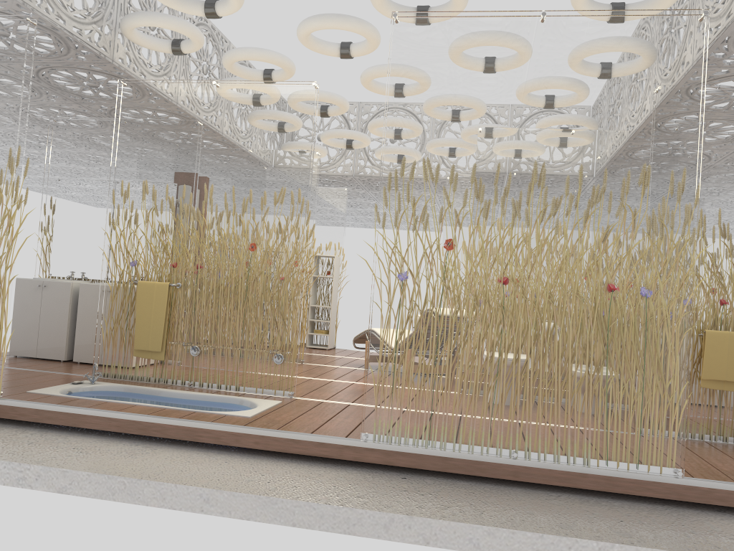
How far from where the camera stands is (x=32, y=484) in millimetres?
3409

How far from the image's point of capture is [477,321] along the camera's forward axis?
3.70 metres

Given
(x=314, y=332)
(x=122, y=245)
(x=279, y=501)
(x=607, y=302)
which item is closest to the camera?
(x=279, y=501)

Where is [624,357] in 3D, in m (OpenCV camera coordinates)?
(1.44, 0.46, 3.54)

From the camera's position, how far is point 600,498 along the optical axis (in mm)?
3571

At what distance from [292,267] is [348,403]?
120 centimetres

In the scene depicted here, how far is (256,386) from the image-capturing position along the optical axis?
522 centimetres

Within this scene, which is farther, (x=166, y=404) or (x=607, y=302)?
(x=166, y=404)

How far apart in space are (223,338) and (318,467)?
1.87m

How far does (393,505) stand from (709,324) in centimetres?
289

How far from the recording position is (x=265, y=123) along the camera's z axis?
531cm

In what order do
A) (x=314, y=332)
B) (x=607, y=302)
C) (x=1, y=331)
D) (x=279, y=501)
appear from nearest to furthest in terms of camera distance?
1. (x=279, y=501)
2. (x=607, y=302)
3. (x=1, y=331)
4. (x=314, y=332)

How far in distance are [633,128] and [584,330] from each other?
3.84ft

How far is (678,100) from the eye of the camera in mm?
3559

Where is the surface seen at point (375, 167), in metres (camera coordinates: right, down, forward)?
(0.13, -1.75, 10.31)

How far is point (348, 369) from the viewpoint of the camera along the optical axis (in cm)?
745

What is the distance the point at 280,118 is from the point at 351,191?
21.4 feet

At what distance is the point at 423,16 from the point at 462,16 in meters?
0.23

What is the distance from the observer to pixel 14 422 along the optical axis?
4.35 meters

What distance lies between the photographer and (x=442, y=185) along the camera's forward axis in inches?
148

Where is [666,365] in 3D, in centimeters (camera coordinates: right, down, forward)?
(165, 50, 350)

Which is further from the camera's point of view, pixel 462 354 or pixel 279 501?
pixel 462 354

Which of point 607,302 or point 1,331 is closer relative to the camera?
point 607,302
